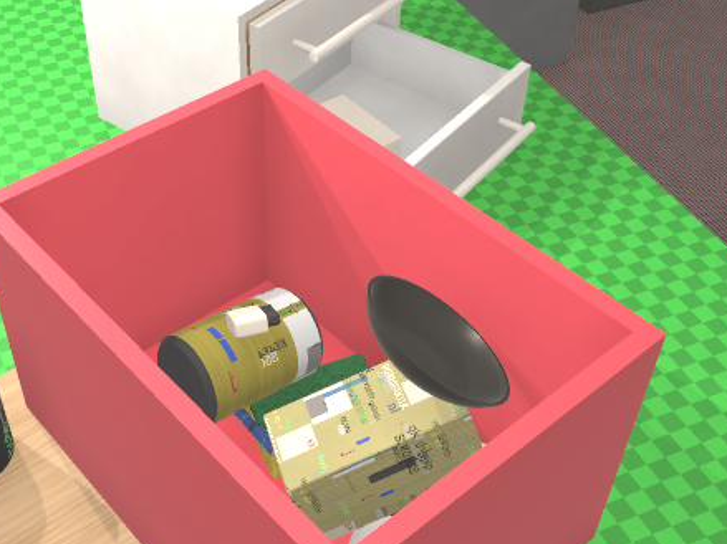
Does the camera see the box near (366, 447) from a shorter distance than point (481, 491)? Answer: No
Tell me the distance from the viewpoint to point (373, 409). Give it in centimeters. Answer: About 70.8 cm
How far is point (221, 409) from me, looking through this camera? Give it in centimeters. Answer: About 74.8 cm
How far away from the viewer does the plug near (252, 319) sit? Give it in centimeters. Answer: About 74.4 cm
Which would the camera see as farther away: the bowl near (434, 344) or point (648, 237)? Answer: Point (648, 237)
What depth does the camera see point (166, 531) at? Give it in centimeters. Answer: About 69.1 cm
